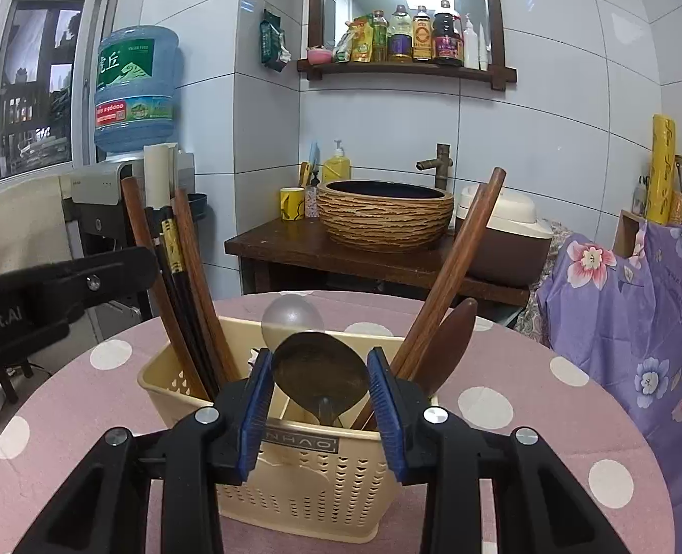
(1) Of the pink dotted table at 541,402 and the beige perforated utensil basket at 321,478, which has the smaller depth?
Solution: The beige perforated utensil basket is closest.
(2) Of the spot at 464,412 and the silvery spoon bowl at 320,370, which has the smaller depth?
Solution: The silvery spoon bowl at 320,370 is closest.
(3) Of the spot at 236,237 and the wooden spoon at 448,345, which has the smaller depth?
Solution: The wooden spoon at 448,345 is closest.
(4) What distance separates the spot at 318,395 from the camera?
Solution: Around 13.4 cm.
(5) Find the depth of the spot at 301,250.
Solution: About 77.3 cm from the camera.
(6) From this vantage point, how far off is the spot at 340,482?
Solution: The depth is 13.1 cm.
